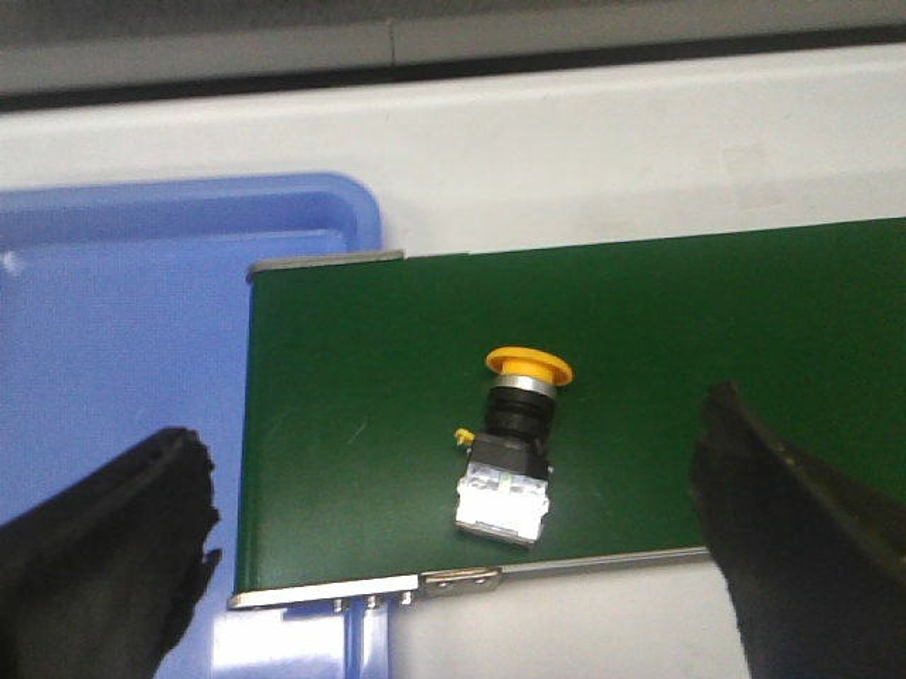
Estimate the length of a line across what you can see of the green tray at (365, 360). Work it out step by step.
Real size ≈ 14.4 cm
Edges: (557, 249), (581, 562)
Size in the image = √((581 - 557)² + (562 - 249)²) = 314 px
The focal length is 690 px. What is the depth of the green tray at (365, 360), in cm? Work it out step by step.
Distance from the camera = focal length · real size / size in the image = 690 · 14.4 / 314 = 31.6 cm
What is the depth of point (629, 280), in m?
0.335
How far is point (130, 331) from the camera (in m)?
0.392
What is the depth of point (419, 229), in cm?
41.8
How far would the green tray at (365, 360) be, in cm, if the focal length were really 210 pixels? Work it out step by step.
Distance from the camera = focal length · real size / size in the image = 210 · 14.4 / 314 = 9.6 cm
